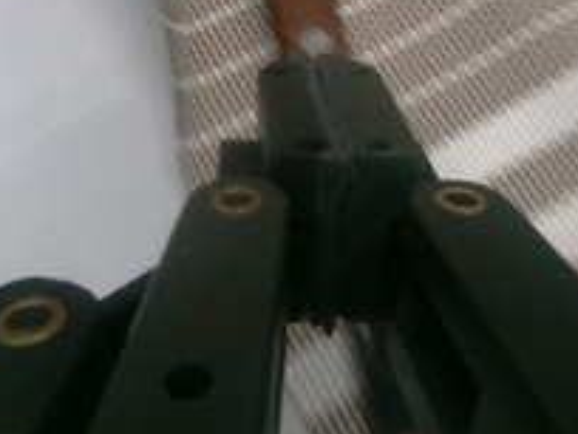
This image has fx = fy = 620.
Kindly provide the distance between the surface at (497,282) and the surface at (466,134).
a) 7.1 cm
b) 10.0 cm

a

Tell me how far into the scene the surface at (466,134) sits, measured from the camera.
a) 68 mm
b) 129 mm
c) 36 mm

b

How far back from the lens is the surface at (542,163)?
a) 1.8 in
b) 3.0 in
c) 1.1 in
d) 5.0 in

d

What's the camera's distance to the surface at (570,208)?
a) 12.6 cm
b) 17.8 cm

a

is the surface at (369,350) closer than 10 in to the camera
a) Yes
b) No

a

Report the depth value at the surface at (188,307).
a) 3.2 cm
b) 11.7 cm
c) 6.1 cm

c

